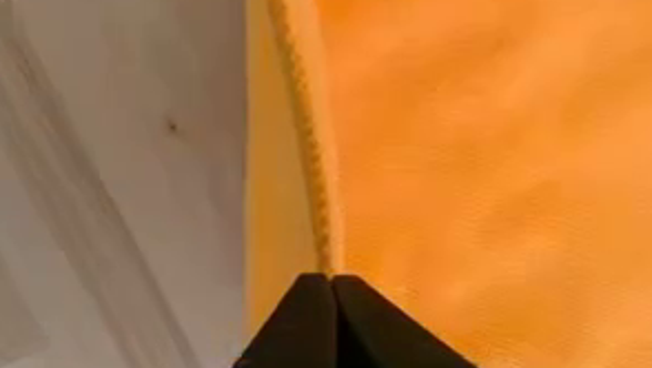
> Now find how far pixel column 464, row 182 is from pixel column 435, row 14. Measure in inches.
2.2 in or so.
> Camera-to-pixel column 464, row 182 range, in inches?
I'd estimate 9.4 in.
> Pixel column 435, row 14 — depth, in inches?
8.9 in, roughly.
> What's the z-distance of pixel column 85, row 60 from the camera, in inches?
9.0 in or so.
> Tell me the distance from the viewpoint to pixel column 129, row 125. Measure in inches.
Depth: 9.2 in.
